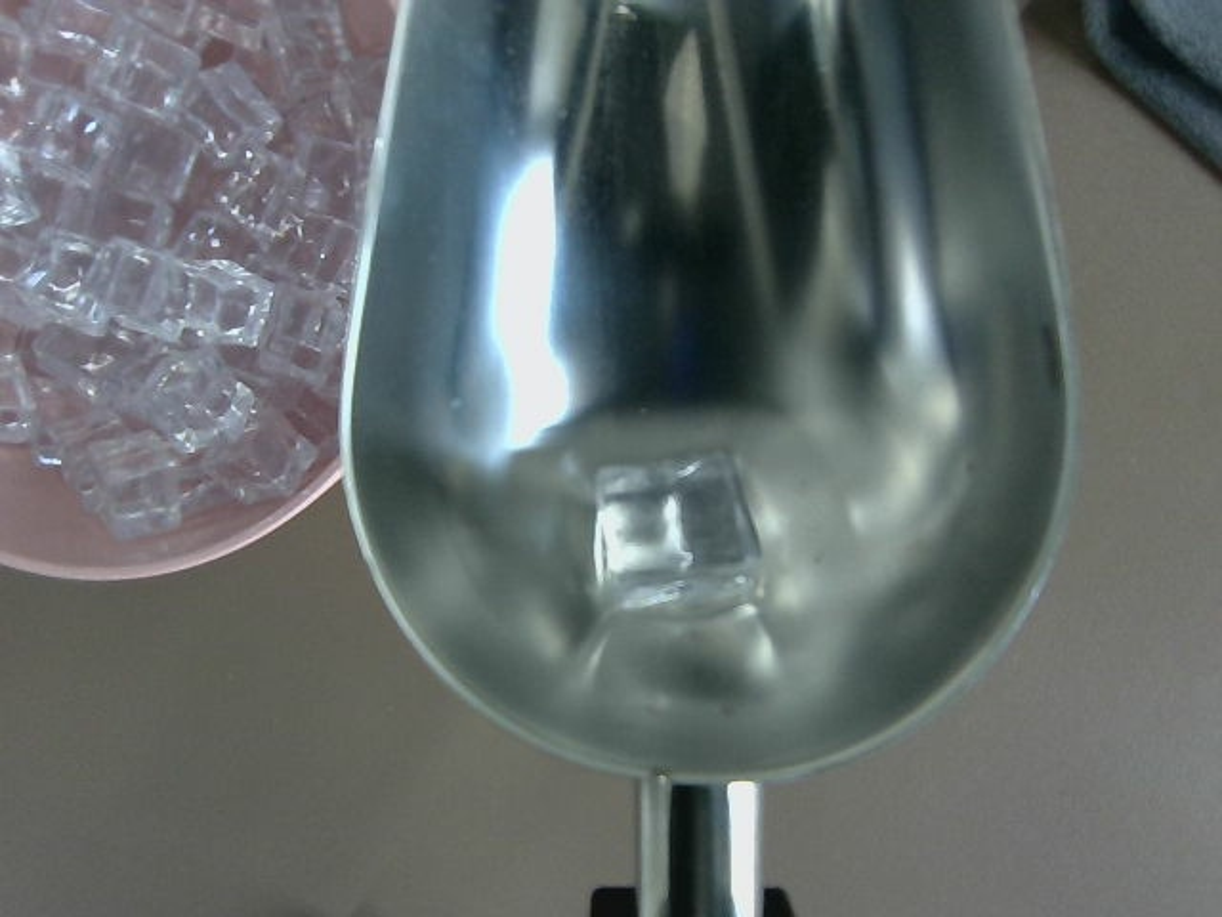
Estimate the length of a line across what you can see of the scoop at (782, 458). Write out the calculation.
Real size ≈ 12.3 cm
Edge pixels: (344, 458), (1072, 458)
Size in pixels = 1072 - 344 = 728 px
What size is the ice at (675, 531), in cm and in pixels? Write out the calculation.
Real size ≈ 2.6 cm
Edge pixels: (596, 531), (755, 531)
Size in pixels = 755 - 596 = 159 px
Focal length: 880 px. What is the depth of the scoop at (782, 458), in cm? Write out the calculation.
Distance = focal length · real size / size in pixels = 880 · 12.3 / 728 = 14.9 cm
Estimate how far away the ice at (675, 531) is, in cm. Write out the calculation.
Distance = focal length · real size / size in pixels = 880 · 2.6 / 159 = 14.4 cm
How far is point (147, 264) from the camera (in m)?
0.268
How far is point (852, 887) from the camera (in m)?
0.311
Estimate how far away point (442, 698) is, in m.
0.325
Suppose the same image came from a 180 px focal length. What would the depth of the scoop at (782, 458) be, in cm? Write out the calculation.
Distance = focal length · real size / size in pixels = 180 · 12.3 / 728 = 3.0 cm
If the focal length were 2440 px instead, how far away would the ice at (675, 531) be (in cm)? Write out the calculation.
Distance = focal length · real size / size in pixels = 2440 · 2.6 / 159 = 39.9 cm
